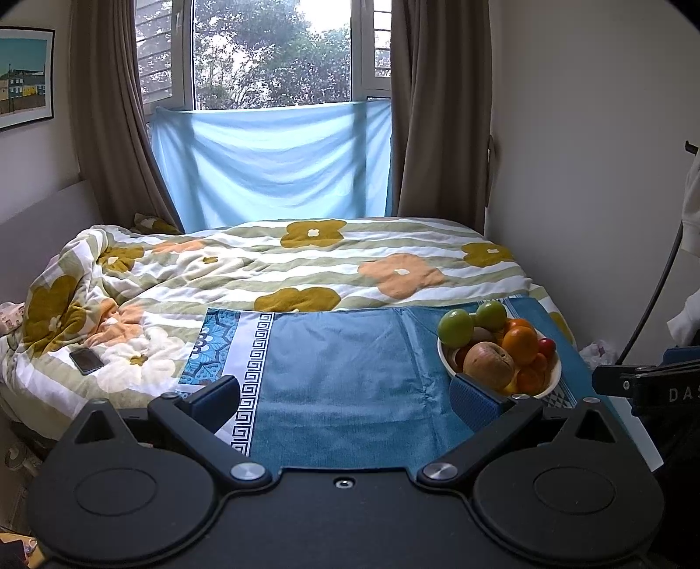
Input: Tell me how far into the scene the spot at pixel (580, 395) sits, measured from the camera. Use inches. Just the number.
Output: 15.5
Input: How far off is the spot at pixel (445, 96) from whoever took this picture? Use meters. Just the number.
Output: 1.315
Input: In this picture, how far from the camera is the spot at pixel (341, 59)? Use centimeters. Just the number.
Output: 137.0
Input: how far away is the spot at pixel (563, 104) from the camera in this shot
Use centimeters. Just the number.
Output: 85.1
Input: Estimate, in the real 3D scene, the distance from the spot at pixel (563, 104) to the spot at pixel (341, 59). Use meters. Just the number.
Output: 1.126
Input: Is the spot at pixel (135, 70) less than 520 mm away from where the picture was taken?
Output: no
